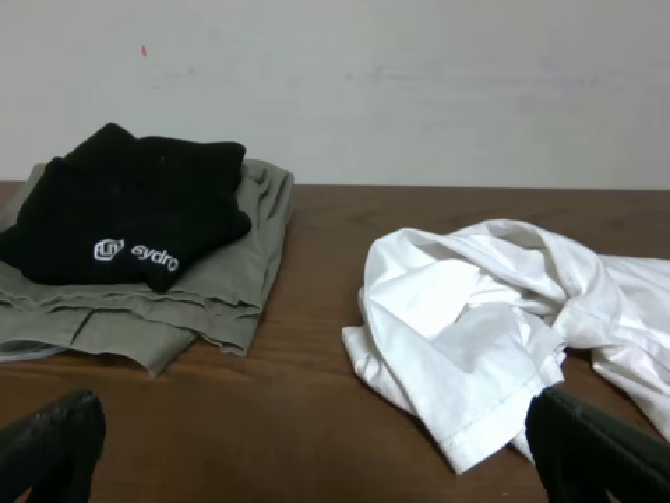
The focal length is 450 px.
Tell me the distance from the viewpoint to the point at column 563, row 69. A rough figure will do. Approx. 22 inches.
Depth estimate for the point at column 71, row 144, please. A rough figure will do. Approx. 23 inches.
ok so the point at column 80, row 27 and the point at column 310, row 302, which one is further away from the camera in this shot The point at column 80, row 27.
